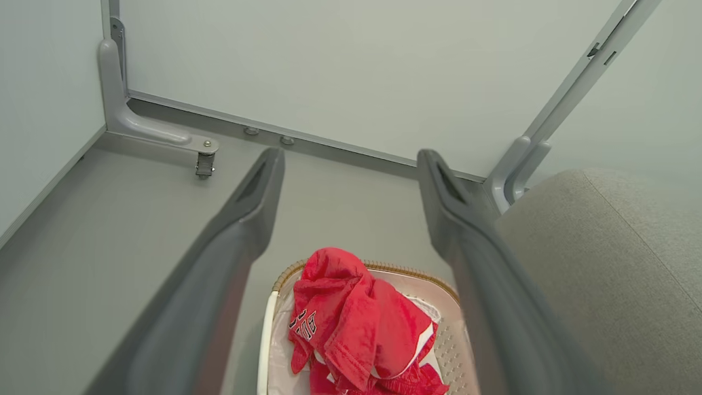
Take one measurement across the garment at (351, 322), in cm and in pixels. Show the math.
True span ≈ 21.3 cm
Edge pixels: (290, 322), (434, 322)
Span in the image = 434 − 290 = 144 px
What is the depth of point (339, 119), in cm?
83.4
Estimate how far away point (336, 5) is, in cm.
66.8
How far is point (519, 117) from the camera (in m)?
0.84
